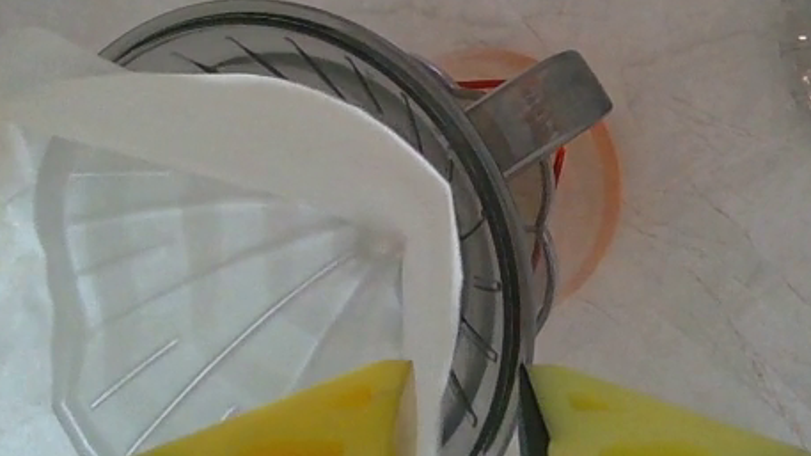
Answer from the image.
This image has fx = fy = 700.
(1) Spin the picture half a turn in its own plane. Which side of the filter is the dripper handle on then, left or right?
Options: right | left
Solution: left
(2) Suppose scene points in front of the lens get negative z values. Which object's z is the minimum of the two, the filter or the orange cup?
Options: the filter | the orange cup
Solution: the orange cup
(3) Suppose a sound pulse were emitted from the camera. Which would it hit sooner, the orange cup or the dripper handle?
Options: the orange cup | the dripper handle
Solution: the dripper handle
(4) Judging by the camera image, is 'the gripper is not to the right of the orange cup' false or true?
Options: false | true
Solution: true
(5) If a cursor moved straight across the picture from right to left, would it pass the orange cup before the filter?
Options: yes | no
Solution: yes
